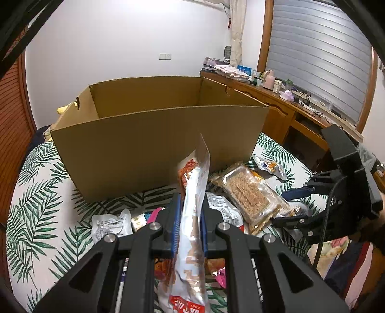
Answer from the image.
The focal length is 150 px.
What's the camera depth reading for the wooden desk @ <289, 106>?
Options: 32 centimetres | 105 centimetres | 58 centimetres | 192 centimetres
-> 105 centimetres
Can you measure the white packet @ <110, 226> to the bar pack @ <250, 195>?
Options: 13 centimetres | 19 centimetres | 9 centimetres
-> 19 centimetres
What's the as-the-crow-flies distance from point <163, 241> to the wooden desk @ <289, 106>?
Options: 36 centimetres | 143 centimetres | 72 centimetres | 286 centimetres
-> 143 centimetres
Figure out whether the bar pack @ <250, 195> or the white packet @ <110, 226> is nearer the camera.
Options: the bar pack | the white packet
-> the white packet
